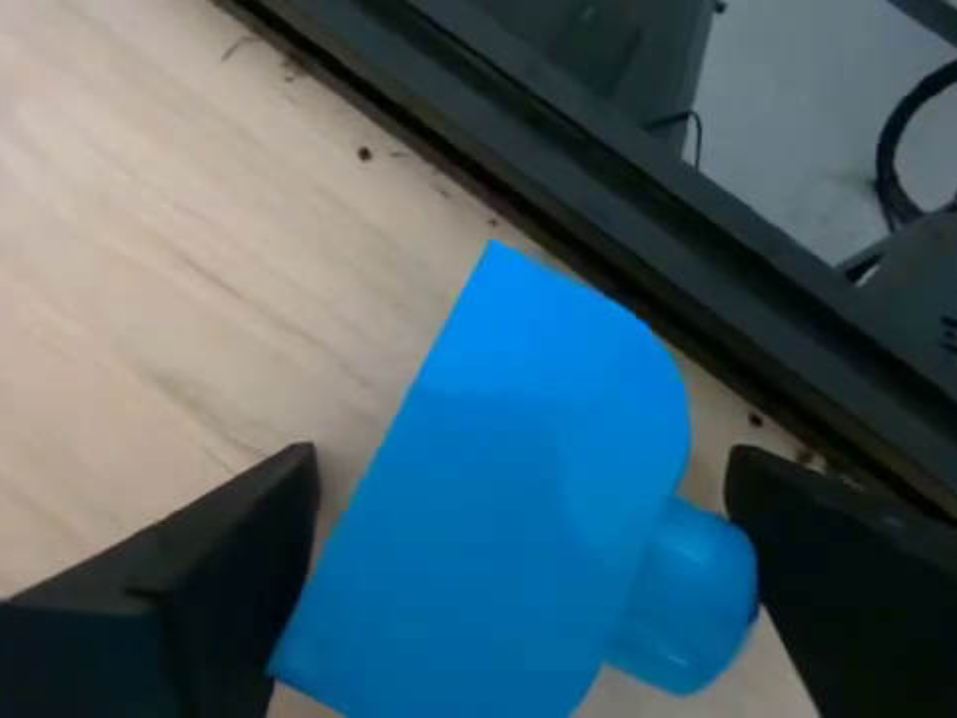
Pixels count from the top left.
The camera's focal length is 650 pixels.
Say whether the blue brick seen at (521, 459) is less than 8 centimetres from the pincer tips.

Yes

